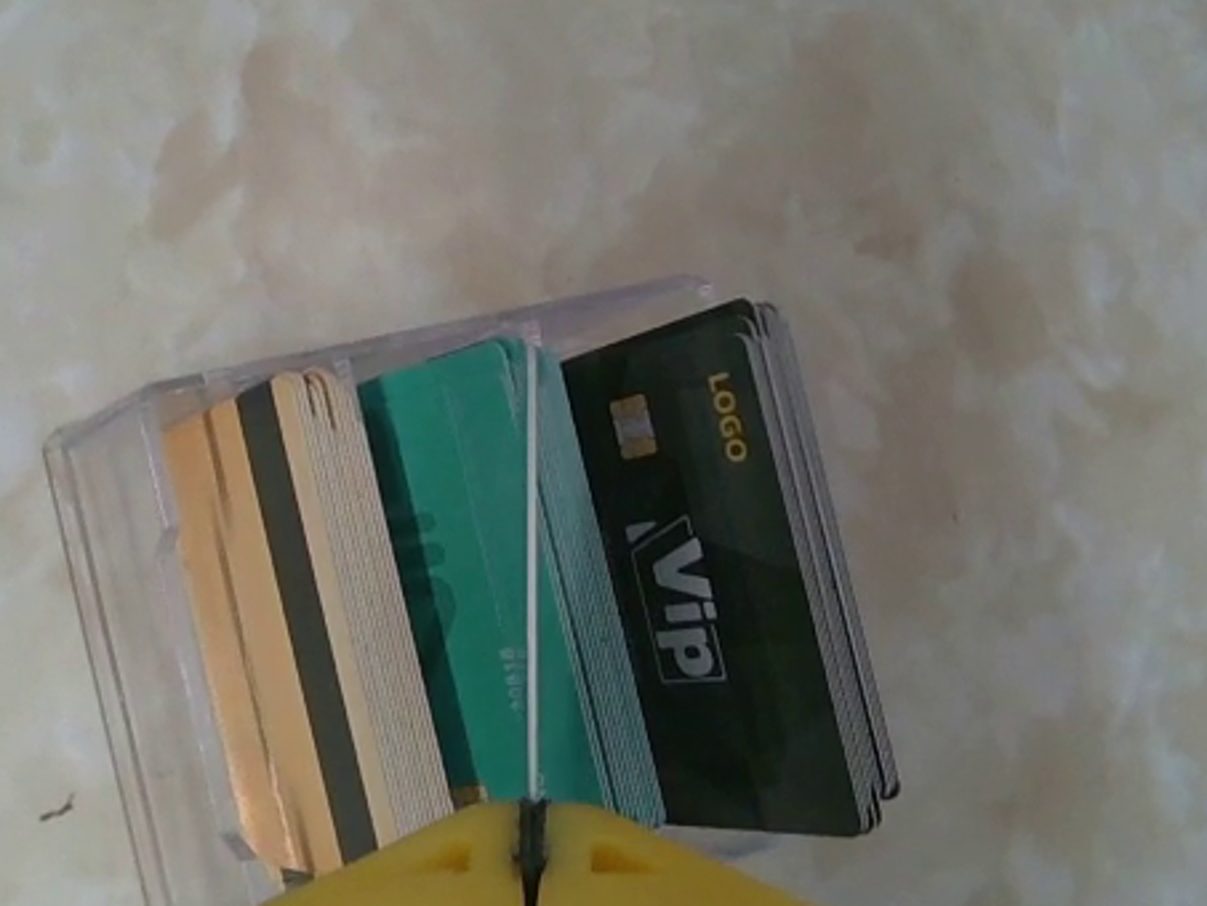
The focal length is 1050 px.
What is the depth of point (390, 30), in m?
0.241
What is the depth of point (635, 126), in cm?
26.1
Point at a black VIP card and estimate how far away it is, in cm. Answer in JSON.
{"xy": [715, 590], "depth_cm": 18.3}
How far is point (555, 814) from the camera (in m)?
0.088
